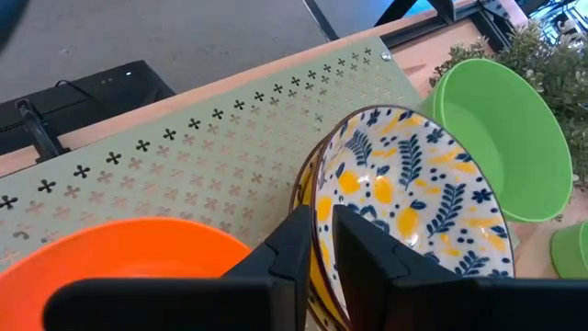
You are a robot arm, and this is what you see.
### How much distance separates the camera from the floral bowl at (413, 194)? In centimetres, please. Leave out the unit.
17.8

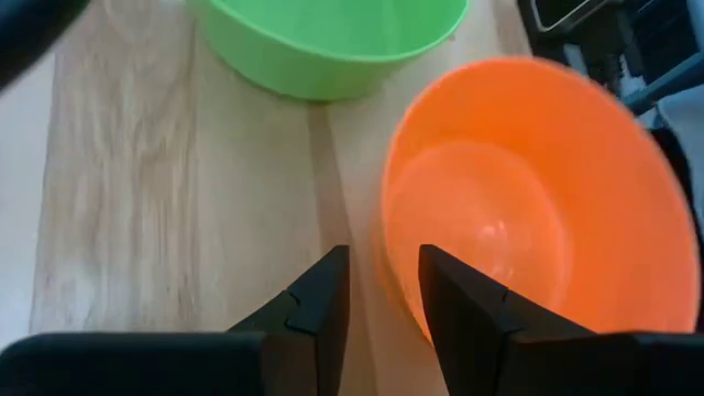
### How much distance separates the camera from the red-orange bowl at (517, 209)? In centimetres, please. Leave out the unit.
16.4

